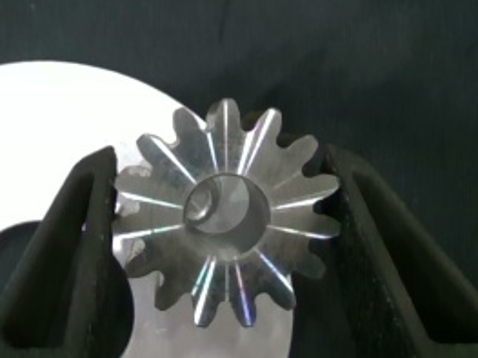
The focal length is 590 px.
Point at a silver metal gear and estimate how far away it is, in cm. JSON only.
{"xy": [217, 226], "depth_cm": 10.7}
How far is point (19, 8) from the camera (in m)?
0.163
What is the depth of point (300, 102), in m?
0.159
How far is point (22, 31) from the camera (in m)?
0.164
